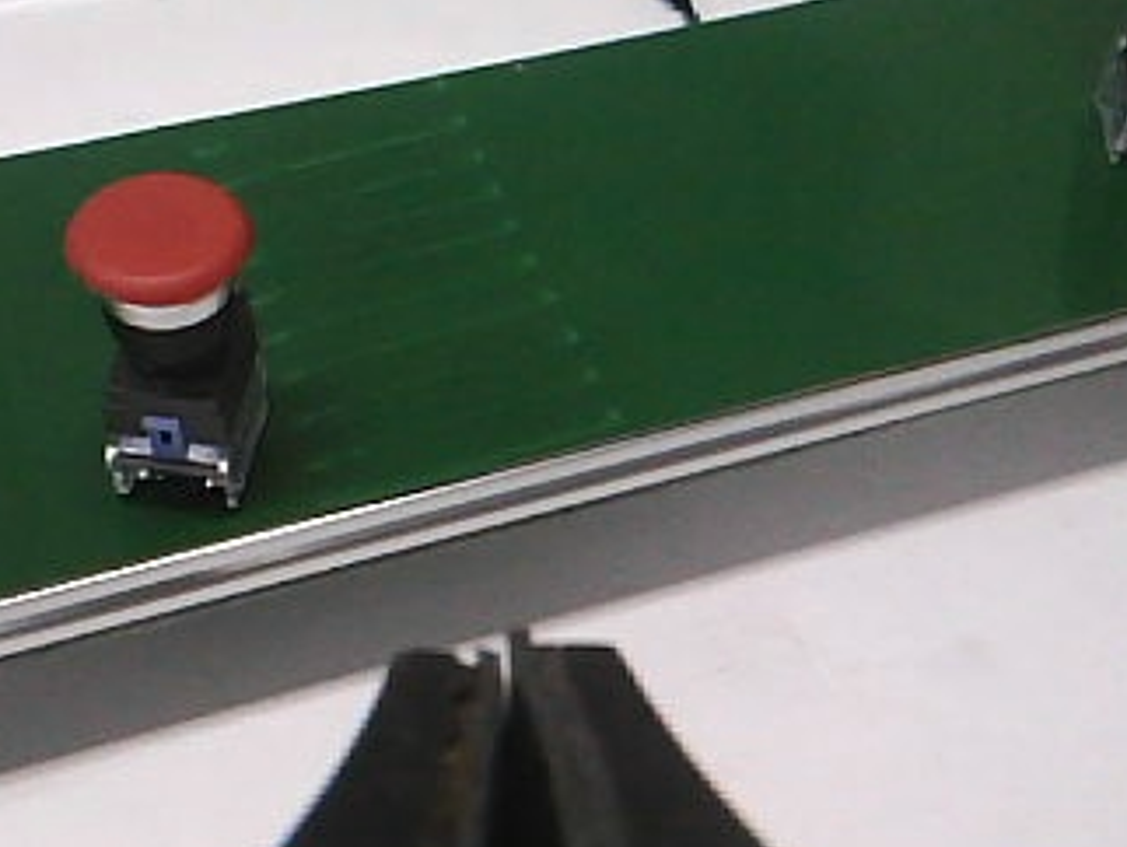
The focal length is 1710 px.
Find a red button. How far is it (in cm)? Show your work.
Location: (162, 236)
Opposite edges: (64, 239), (250, 239)
Span in the image = 250 - 64 = 186 px
Physical span ≈ 3.7 cm
Distance from the camera = focal length * physical span / span in the image = 1710 * 3.7 / 186 = 34.0 cm
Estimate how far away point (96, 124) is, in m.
0.60
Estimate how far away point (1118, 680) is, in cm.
45.7
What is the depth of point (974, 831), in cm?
42.7
